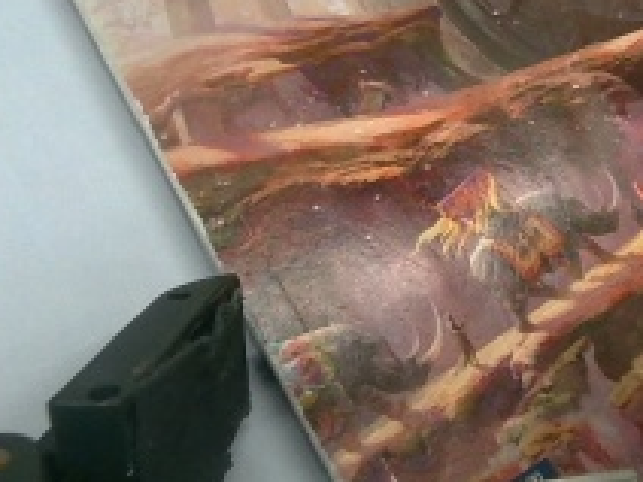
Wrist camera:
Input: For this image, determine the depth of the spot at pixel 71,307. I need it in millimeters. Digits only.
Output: 109
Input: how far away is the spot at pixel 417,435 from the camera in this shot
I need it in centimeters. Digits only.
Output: 10.0
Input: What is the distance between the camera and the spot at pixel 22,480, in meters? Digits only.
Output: 0.059
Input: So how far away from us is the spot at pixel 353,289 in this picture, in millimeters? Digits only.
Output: 112
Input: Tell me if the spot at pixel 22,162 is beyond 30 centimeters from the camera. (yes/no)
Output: No
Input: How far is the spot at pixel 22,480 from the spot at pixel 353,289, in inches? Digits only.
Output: 2.5
